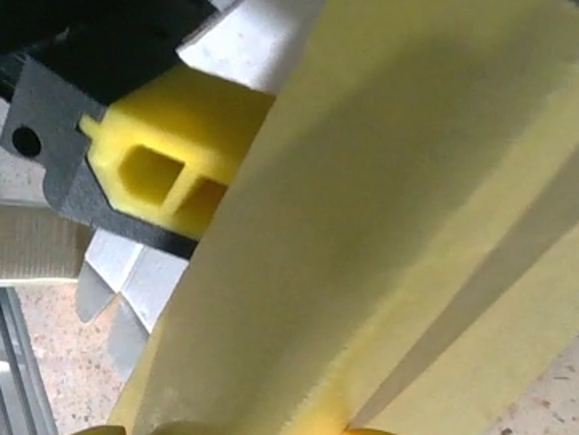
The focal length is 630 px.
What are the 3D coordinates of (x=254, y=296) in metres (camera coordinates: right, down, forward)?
(-0.004, 0.009, 0.075)

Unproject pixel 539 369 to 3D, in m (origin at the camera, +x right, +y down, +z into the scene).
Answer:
(0.066, 0.041, 0.173)

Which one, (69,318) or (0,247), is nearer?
(0,247)

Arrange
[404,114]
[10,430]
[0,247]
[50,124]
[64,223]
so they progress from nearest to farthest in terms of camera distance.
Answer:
[404,114]
[50,124]
[0,247]
[64,223]
[10,430]

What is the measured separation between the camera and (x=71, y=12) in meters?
0.110

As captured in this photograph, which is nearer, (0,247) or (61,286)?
(0,247)

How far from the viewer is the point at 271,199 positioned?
0.239 ft

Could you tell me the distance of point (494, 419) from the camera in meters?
0.175

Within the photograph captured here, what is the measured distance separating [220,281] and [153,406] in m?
0.024

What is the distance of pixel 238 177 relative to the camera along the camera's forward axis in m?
0.077

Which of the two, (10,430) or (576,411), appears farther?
(10,430)

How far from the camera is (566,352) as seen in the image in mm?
181

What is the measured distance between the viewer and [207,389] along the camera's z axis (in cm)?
8.1

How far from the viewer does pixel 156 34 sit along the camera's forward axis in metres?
0.125

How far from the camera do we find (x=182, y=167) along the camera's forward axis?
0.111 meters

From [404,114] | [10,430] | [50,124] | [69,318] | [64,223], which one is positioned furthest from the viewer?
[10,430]

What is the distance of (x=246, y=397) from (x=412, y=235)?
30 mm

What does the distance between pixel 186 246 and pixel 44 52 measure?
0.042 m

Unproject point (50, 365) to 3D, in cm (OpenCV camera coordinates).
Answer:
(-14.0, 8.7, 35.6)

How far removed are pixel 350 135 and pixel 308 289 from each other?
1.7 centimetres

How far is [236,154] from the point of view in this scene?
104mm
